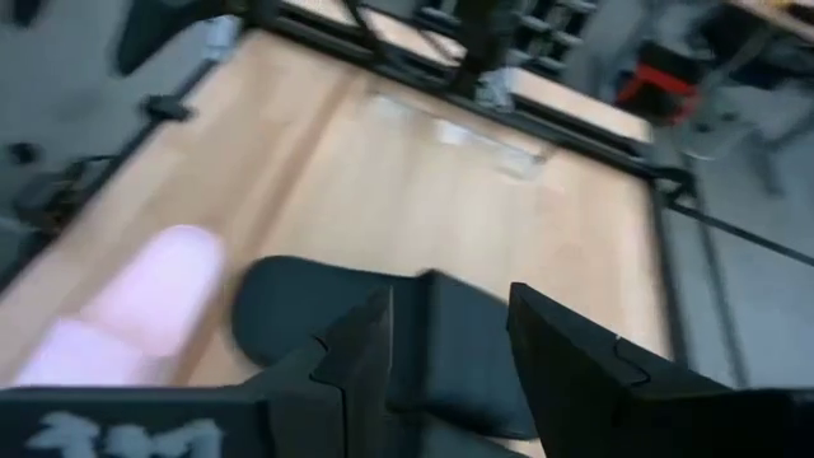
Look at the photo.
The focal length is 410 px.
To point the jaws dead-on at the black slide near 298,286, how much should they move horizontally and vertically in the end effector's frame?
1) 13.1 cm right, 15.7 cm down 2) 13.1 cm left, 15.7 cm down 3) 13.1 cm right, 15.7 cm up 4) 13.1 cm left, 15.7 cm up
2
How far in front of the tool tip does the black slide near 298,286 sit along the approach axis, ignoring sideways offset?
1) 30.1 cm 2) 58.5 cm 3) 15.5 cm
1
